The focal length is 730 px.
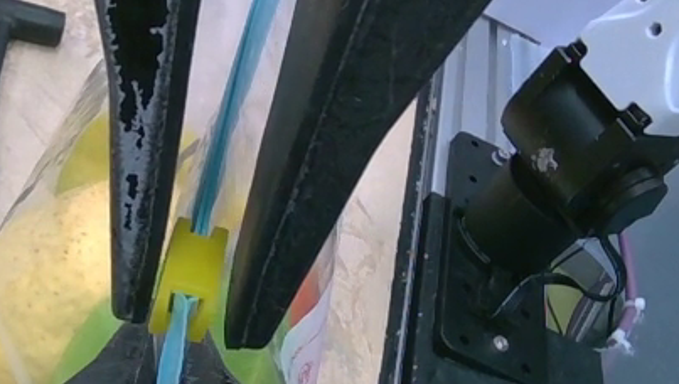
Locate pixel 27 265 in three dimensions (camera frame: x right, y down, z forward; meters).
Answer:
(-0.096, 0.023, 0.211)

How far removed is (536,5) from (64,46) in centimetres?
44.5

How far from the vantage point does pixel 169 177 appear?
89 millimetres

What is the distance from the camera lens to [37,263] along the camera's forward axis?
0.692ft

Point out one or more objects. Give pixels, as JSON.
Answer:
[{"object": "teal zip strip", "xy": [243, 74]}]

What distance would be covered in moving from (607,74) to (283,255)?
0.33 m

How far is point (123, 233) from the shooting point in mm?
92

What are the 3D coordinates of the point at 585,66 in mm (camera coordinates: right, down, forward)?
(122, -64, 396)

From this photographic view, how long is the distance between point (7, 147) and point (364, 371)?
0.763ft

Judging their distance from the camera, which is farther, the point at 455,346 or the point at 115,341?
the point at 455,346

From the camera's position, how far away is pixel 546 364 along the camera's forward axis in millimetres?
456

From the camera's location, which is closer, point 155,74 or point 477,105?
point 155,74

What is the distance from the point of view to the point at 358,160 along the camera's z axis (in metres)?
0.09

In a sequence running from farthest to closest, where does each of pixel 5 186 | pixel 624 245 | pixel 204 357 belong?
pixel 624 245 → pixel 5 186 → pixel 204 357

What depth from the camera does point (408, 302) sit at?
44.7cm

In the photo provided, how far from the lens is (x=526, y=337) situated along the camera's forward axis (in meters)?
0.46

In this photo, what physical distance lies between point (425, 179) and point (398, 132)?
4.6cm

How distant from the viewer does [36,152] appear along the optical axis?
0.39m
